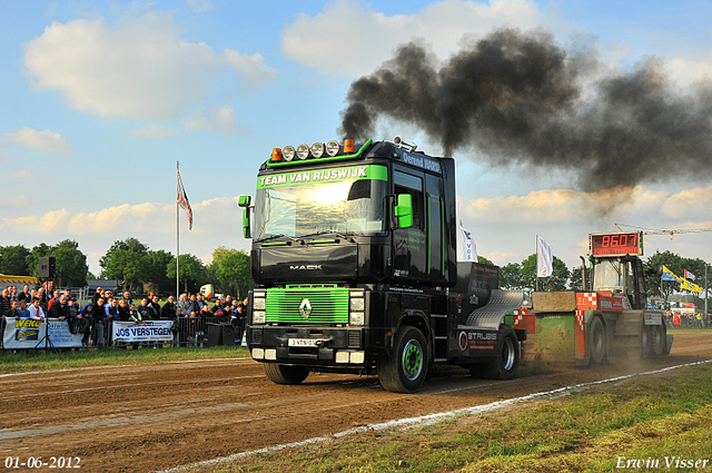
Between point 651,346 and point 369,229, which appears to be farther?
point 651,346

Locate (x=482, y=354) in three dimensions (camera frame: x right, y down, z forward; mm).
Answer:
(2179, 2035, 11477)

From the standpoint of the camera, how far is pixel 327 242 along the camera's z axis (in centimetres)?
954

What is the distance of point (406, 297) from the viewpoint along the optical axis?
387 inches

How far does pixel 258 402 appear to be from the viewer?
8.95m

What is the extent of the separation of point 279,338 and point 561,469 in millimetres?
5218

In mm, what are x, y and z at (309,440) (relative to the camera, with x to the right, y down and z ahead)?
(-449, 1981, 6469)

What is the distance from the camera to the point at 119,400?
29.5 ft

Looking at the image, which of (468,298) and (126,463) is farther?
(468,298)

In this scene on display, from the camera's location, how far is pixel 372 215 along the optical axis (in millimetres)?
9414

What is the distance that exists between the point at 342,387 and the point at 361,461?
5.21 metres

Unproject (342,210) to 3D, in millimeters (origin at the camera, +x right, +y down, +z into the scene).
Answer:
(-201, -369, 9594)

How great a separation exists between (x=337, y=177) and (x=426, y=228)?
1678 mm

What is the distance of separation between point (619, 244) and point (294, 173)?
41.5 ft

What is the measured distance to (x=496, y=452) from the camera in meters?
5.98

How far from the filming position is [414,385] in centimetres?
1000

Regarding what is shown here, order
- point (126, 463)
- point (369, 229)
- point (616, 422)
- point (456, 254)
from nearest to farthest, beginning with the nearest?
1. point (126, 463)
2. point (616, 422)
3. point (369, 229)
4. point (456, 254)

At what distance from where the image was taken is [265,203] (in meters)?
10.2

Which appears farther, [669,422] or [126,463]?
[669,422]

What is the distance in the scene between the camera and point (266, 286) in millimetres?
10336

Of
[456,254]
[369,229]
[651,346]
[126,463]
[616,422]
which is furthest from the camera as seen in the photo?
[651,346]

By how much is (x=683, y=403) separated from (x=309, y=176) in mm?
6093

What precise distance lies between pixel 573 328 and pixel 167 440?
11.1 metres
